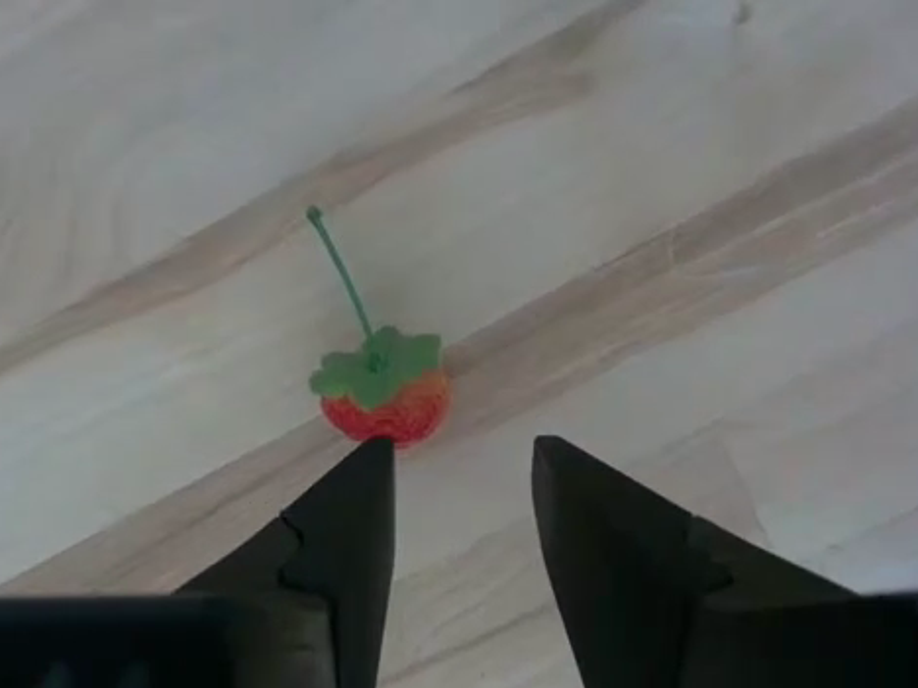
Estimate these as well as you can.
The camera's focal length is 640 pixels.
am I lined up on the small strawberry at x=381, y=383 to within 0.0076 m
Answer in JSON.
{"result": false}
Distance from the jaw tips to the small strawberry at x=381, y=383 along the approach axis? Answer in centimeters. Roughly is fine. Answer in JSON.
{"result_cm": 2}
